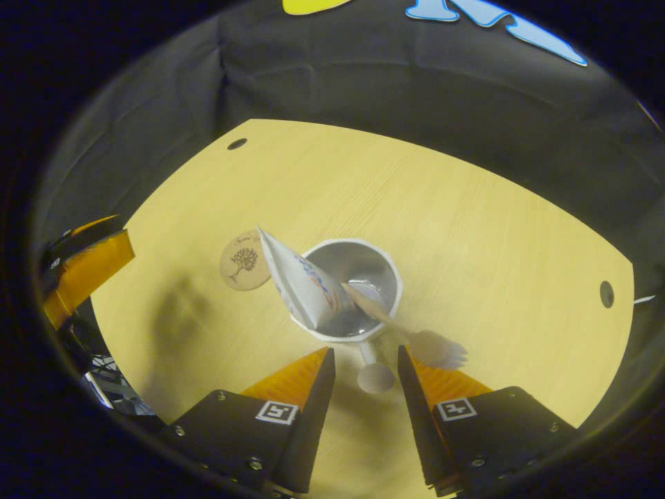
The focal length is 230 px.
distance from pixel [207, 217] to pixel [396, 153]?
A. 308 mm B. 640 mm C. 1327 mm D. 2754 mm
Answer:
A. 308 mm
Estimate the distance from the camera to pixel [260, 411].
A. 104 mm B. 64 mm C. 39 mm
Answer:
B. 64 mm
If you stretched a string from pixel [204, 289] straight to pixel [352, 220], how long would it be?
A. 200 mm B. 623 mm C. 354 mm
Answer:
A. 200 mm
Quick one: pixel [422, 317] nearer the lens than pixel [207, 217]?
A. Yes B. No
Answer:
A. Yes
Estimate depth: pixel [352, 220].
A. 479 mm B. 259 mm
Answer:
B. 259 mm
Which is more close to camera, pixel [204, 289] or pixel [396, 153]?
A. pixel [204, 289] B. pixel [396, 153]
Answer:
A. pixel [204, 289]
